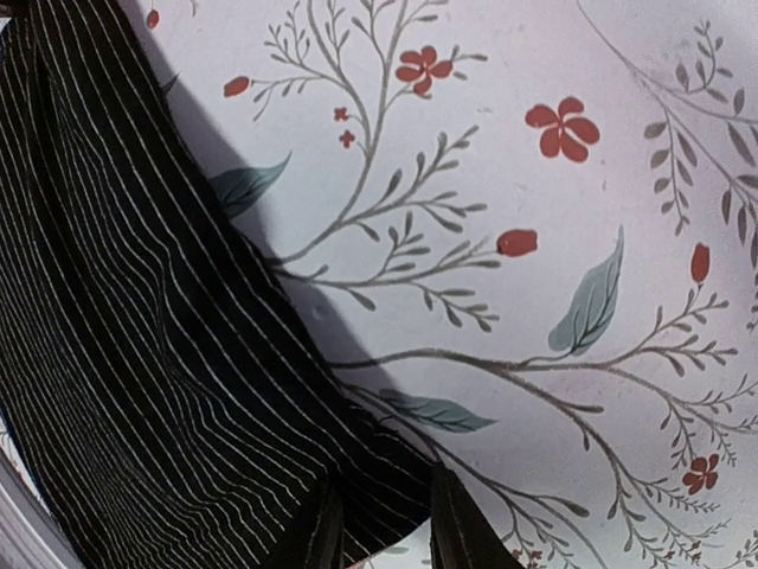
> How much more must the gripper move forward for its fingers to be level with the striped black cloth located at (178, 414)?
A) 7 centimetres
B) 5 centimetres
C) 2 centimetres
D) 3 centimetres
C) 2 centimetres
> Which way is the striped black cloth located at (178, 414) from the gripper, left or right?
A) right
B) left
B) left
